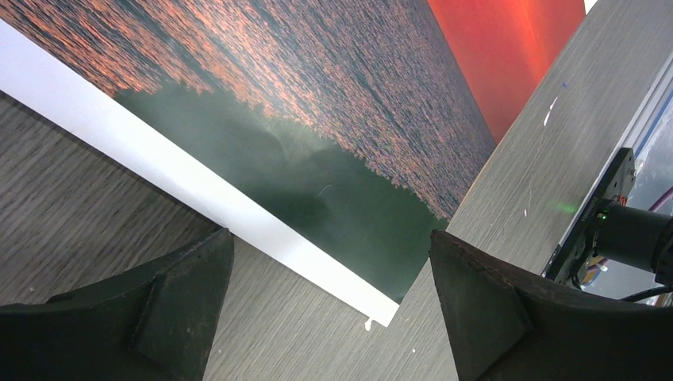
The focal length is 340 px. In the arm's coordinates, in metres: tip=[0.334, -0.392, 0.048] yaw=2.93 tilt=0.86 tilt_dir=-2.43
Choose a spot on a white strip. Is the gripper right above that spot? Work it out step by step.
White strip: pixel (38, 79)
Going straight down, the gripper lands at: (305, 221)
Offset right in the picture: about -0.092 m
Offset up in the picture: about 0.061 m
Picture right, in the arm's axes = (cos(yaw), sin(yaw)) = (cos(2.93), sin(2.93)) = (-0.978, 0.210)
Picture up, in the arm's axes = (-sin(yaw), cos(yaw)) = (-0.210, -0.978)
Move = offset right * picture right + offset up * picture up = -0.092 * (-0.978, 0.210) + 0.061 * (-0.210, -0.978) = (0.077, -0.079) m
Target = tip + move = (0.334, -0.392) + (0.077, -0.079) = (0.411, -0.471) m
Distance to move = sqrt(0.077^2 + (-0.079)^2) = 0.110 m
Lined up (within 0.02 m)? 0.110 >= 0.02, so no
